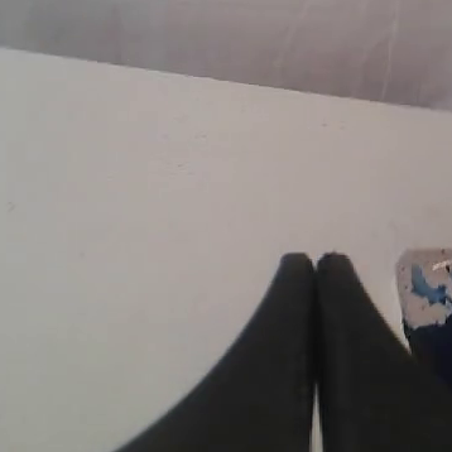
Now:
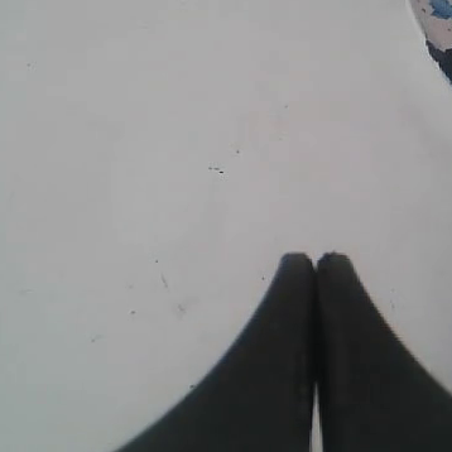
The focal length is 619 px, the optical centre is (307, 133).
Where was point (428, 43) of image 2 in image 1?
[404, 319]
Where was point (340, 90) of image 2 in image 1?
hidden
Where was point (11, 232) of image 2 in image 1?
[46, 411]
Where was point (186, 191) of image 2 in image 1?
hidden
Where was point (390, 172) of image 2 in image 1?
hidden
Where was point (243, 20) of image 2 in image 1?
[262, 251]
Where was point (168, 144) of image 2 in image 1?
[183, 357]
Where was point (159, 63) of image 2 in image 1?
[189, 276]
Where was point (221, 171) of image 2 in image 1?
hidden
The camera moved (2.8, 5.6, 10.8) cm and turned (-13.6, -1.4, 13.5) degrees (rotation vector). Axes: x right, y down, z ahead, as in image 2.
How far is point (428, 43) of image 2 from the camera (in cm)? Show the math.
Match in image 1: (404, 319)
Lens distortion: small
Corrected for the turn = (404, 319) rotated by (13.6, 1.4, -13.5) degrees = (438, 140)
Shift in y = 140 - 43 = 97 px
Pixels from centre = 140 - 133 = 7 px
Depth = (focal length × move down - pixels from centre × move ahead) / shift = (619 × 5.6 - 7 × 10.8) / 97 = (3466.4 - 75.6) / 97 = 3390.8 / 97 = 35.0 cm
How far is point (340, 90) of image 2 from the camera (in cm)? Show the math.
Match in image 1: hidden, so can't triangulate
Depth ≈ 35.9 cm
